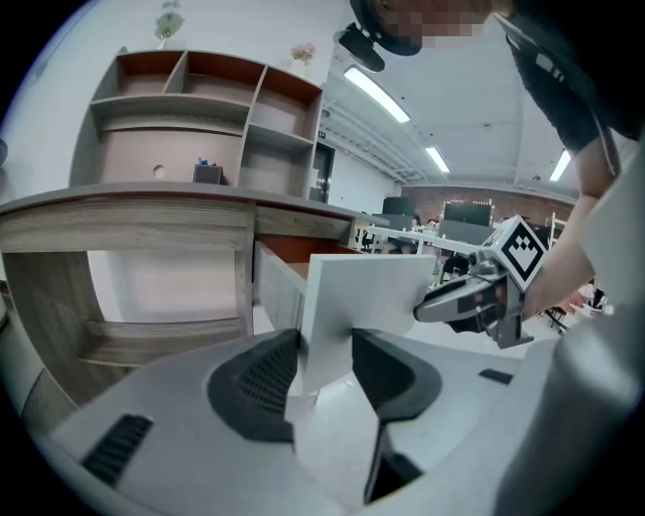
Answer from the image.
more distant: the point at [274, 172] or the point at [347, 178] - The point at [347, 178].
depth separation the point at [333, 121] to the point at [351, 201] - 1.06 m.
measured depth of the point at [441, 306] - 0.11 m.
viewer distance to the point at [200, 137] - 0.24 m.
lens-to-point at [457, 269] distance - 1.64 m.
